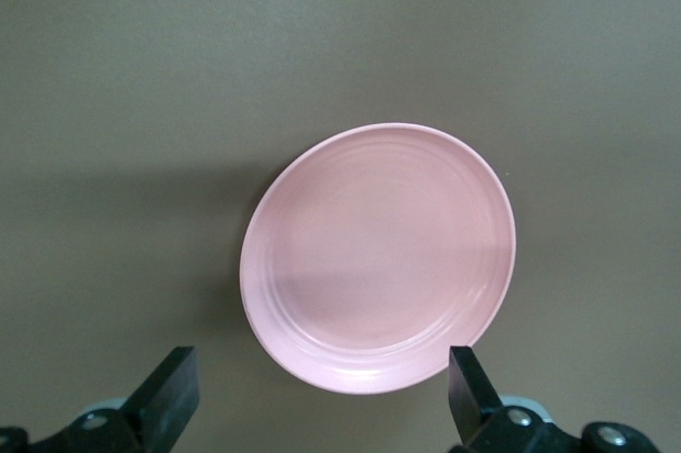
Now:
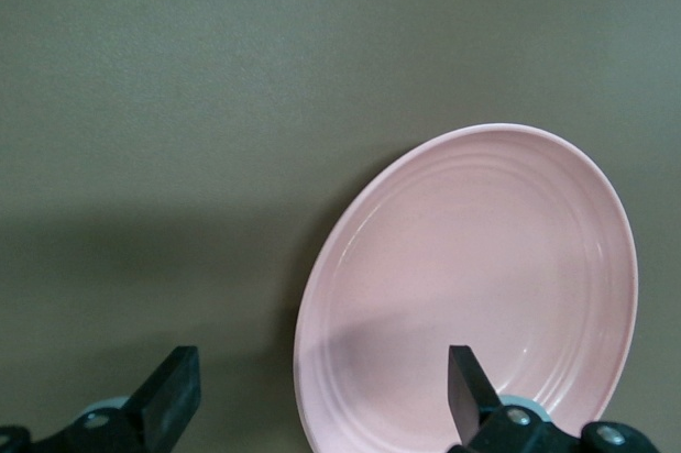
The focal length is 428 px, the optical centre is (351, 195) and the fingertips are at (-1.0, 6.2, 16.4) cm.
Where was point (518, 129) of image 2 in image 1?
[424, 129]
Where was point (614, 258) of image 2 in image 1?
[500, 235]
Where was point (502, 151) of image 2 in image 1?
[410, 142]
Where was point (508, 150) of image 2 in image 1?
[415, 141]
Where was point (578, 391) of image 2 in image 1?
[466, 321]
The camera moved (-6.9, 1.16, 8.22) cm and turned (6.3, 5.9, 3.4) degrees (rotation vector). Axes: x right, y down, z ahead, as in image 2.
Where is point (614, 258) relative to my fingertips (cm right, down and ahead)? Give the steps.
Same point in image 1: (500, 235)
Lens distortion: small
Without the rotation = (500, 235) rotated by (-6.3, -5.9, -3.4) degrees = (457, 274)
Disparity in x = 457 - 614 = -157 px
Pixels from centre = 457 - 351 = 106 px
Depth = (focal length * move right - pixels from centre * move ahead) / disparity = (428 * (-6.9) - 106 * 8.22) / (-157) = (-2953.2 - 871.32) / (-157) = -3824.52 / (-157) = 24.4 cm
Right of the camera: about 15.2 cm
Down from the camera: about 3.7 cm
Offset = (right, down, depth) - fingertips = (15.2, 3.7, 24.4) - (-1.0, 6.2, 16.4) = (16.2, -2.5, 8.0) cm
Between the fingers? no
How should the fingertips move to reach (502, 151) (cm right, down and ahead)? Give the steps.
Same point in image 1: (410, 142)
Lens distortion: small
Without the rotation = (410, 142) rotated by (-6.3, -5.9, -3.4) degrees = (363, 188)
Disparity in x = 363 - 502 = -139 px
Pixels from centre = 363 - 351 = 12 px
Depth = (focal length * move right - pixels from centre * move ahead) / disparity = (428 * (-6.9) - 12 * 8.22) / (-139) = (-2953.2 - 98.64) / (-139) = -3051.84 / (-139) = 22.0 cm
Right of the camera = (x - centre x) * depth / focal length = (502 - 351) * 22.0 / 428 = 7.8 cm
Down from the camera = (y - centre y) * depth / focal length = (151 - 195) * 22.0 / 428 = -2.3 cm
Offset = (right, down, depth) - fingertips = (7.8, -2.3, 22.0) - (-1.0, 6.2, 16.4) = (8.8, -8.5, 5.6) cm
Between the fingers? no
